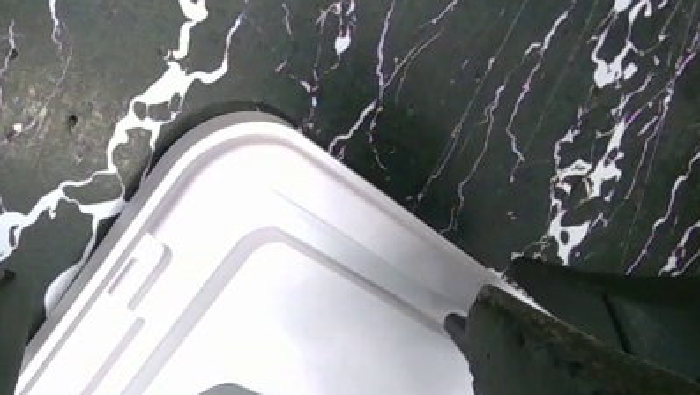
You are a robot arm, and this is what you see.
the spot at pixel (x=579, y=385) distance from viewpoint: 102 mm
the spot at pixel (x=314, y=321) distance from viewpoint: 298 mm
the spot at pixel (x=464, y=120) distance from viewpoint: 312 mm
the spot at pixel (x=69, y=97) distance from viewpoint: 224 mm
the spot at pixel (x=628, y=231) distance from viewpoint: 403 mm
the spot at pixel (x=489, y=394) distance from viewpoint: 138 mm
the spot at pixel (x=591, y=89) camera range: 341 mm
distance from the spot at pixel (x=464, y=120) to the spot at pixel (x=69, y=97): 157 mm
